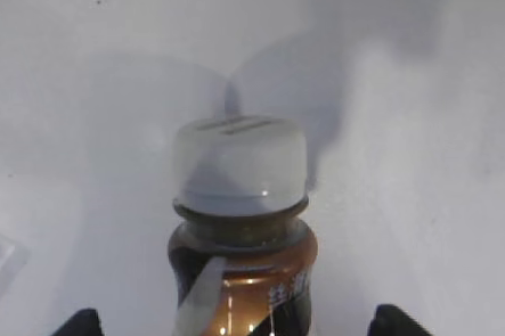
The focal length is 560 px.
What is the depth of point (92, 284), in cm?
17.5
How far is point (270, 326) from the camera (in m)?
0.131
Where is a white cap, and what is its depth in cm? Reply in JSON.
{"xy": [238, 165], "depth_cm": 12.1}
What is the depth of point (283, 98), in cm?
15.2
